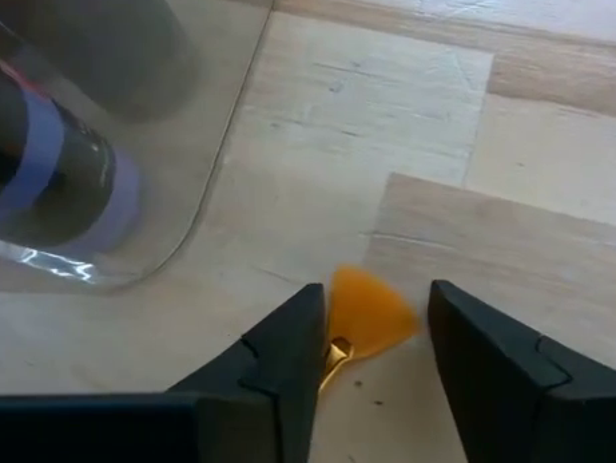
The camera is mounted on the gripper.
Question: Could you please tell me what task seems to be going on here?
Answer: Picking up a small object

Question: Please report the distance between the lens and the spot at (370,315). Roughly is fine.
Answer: The spot at (370,315) appears at a camera distance of 10 cm.

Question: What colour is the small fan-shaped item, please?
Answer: The fan-shaped item is orange.

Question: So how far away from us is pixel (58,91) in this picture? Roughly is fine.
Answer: Looking through the camera, pixel (58,91) is about 13 cm away.

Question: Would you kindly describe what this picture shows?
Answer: Two black gripper fingers are on either side of a small orange fan-shaped item with a gold-coloured metal part on a wooden surface, beside a clear container holding a dark object with purple bands.

